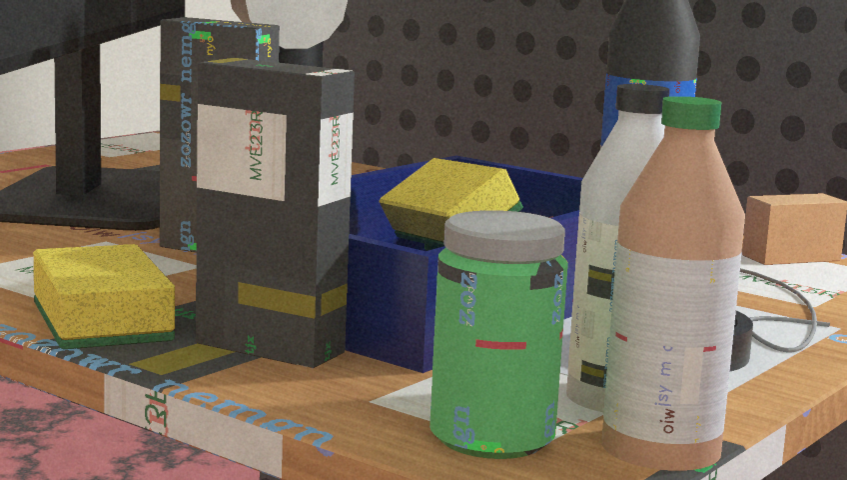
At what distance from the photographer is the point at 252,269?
0.897 meters

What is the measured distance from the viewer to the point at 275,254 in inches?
34.91

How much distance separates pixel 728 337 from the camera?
0.754 meters

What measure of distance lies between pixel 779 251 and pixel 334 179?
48.8cm

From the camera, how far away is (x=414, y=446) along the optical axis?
0.772 metres

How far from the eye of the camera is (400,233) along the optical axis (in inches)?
42.89

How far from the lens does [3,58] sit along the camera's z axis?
41.89 inches

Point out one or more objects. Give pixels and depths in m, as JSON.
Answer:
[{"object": "sponge", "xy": [445, 197], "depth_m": 1.033}, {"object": "bottle", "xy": [674, 299], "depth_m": 0.735}]

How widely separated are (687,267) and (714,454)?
0.109 metres

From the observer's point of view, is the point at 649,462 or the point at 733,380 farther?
the point at 733,380

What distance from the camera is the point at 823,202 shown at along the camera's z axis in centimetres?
121.4

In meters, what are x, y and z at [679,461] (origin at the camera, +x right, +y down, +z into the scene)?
(0.135, 0.117, 0.755)

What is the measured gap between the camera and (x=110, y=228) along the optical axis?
122.3 centimetres

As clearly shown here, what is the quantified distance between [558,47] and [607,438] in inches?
34.84

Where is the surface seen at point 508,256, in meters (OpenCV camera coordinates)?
(0.044, 0.008, 0.731)

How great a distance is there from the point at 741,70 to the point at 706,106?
2.533ft

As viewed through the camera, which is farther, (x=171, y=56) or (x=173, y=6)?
(x=173, y=6)

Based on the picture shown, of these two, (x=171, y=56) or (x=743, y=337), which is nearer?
(x=743, y=337)
